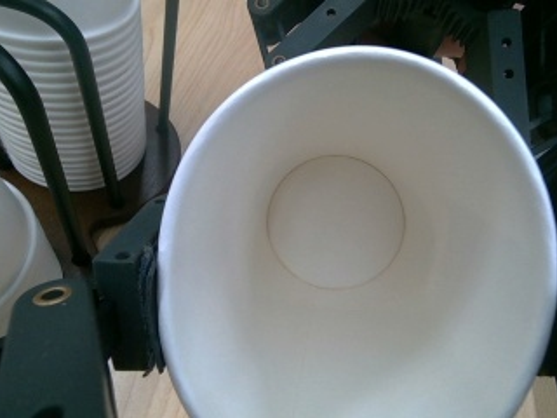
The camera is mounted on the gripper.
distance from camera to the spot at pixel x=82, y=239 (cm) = 18
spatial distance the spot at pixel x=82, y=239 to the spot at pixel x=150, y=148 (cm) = 8
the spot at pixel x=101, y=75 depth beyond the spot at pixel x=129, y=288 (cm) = 10
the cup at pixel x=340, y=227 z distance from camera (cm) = 12
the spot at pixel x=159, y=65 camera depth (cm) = 31
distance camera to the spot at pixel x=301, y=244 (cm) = 13
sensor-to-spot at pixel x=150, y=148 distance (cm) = 25
